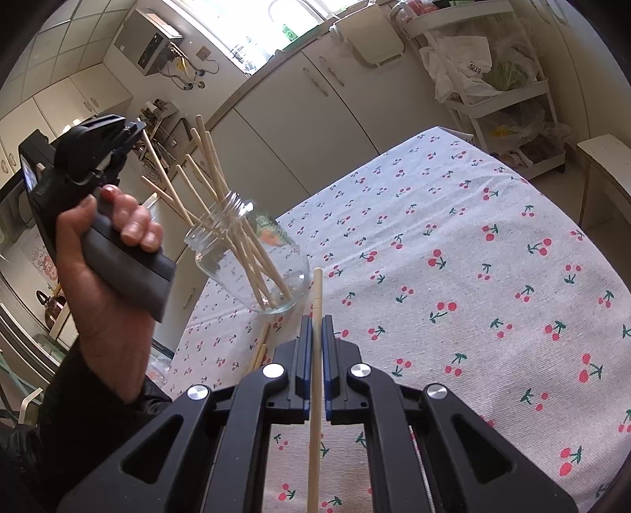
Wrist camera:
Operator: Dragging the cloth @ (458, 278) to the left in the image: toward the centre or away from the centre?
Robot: toward the centre
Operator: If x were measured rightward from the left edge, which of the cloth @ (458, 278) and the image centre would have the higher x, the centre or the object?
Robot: the object
